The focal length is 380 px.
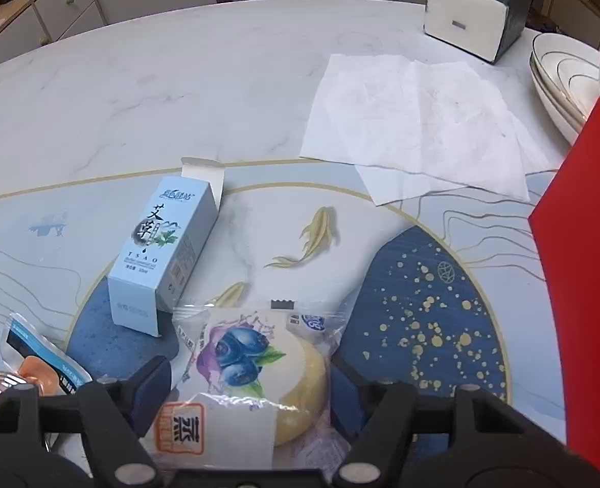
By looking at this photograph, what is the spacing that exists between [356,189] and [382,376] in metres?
0.116

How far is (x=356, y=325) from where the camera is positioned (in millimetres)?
190

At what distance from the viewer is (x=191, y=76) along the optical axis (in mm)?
315

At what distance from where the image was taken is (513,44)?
35.3cm

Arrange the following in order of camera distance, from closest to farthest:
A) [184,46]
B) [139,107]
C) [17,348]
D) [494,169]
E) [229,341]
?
[229,341] → [17,348] → [494,169] → [139,107] → [184,46]

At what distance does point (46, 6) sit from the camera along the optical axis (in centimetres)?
62.7

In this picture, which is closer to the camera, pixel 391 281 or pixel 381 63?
pixel 391 281

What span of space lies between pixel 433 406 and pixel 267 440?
5.0 cm

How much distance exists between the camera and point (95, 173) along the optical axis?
256mm

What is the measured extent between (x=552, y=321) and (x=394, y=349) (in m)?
0.104

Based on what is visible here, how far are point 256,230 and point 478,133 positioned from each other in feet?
0.609

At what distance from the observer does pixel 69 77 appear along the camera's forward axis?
13.66 inches

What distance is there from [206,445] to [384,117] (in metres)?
0.245

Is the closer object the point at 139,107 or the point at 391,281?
the point at 391,281

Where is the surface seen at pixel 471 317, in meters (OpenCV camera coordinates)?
(0.094, 0.038, 0.190)

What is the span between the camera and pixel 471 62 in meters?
0.322

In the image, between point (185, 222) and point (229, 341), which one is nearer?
point (229, 341)

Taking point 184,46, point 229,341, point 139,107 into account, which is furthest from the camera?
point 184,46

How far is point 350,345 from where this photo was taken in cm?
18.4

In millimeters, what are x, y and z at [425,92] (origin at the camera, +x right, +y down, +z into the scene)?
(105, -124, 285)

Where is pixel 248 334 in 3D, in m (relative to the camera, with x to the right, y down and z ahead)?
(-0.017, 0.031, 0.127)

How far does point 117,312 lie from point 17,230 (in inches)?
5.52

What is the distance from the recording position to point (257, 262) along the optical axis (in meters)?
0.211
